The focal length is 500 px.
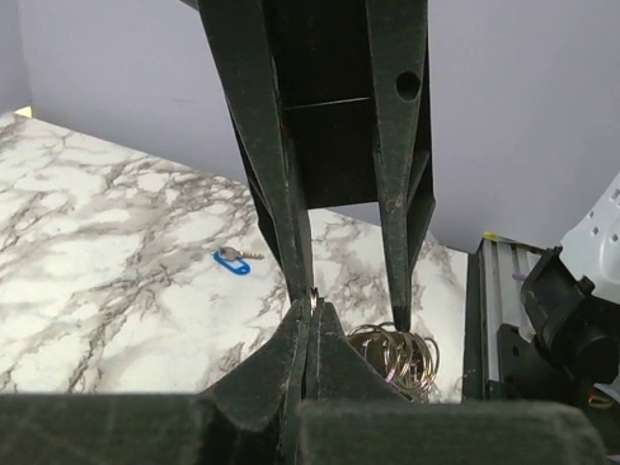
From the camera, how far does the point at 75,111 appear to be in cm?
81.3

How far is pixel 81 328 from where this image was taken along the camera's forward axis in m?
0.438

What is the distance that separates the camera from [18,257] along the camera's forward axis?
1.645 ft

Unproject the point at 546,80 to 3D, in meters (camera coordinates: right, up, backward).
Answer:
(0.292, 0.187, -0.602)

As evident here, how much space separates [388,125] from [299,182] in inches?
1.66

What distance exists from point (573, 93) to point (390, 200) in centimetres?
55.2

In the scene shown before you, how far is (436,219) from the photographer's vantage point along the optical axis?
73.1 centimetres

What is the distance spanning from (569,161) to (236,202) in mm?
444

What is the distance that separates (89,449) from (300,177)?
17.0cm

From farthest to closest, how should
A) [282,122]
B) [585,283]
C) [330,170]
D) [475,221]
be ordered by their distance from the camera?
[475,221]
[585,283]
[330,170]
[282,122]

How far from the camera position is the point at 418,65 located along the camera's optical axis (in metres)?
0.164

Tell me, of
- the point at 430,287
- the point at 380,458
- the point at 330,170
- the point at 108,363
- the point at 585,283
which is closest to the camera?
the point at 380,458

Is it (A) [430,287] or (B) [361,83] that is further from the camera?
(A) [430,287]

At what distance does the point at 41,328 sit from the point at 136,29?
46.8 cm

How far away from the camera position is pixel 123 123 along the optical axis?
31.43 inches

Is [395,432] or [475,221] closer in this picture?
[395,432]

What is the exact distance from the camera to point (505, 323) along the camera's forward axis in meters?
0.543

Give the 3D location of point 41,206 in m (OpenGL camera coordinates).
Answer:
(-0.308, 0.029, -0.584)

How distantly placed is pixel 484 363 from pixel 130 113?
627 millimetres

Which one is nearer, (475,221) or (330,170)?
(330,170)

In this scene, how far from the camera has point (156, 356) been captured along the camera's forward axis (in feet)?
1.398

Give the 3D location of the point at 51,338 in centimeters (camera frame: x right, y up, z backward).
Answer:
(-21.7, -8.9, -42.2)

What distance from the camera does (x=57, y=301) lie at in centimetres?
46.0
